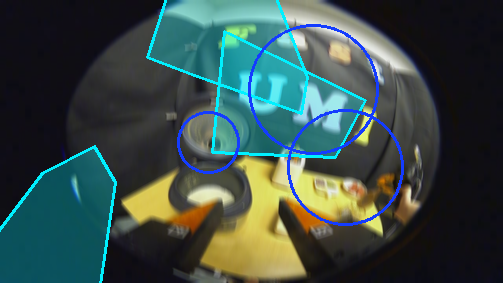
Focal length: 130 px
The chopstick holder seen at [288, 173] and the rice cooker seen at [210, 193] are 356 mm apart.
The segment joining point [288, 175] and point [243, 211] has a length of 353 mm.
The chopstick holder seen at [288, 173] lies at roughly 550 mm from the camera.
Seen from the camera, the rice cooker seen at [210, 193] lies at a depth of 408 mm.
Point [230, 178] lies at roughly 414 mm from the camera.
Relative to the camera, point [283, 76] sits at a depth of 706 mm.
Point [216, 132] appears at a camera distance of 382 mm.
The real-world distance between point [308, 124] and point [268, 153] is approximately 351 mm.
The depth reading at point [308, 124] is 739 mm.
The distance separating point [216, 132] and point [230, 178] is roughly 183 mm.
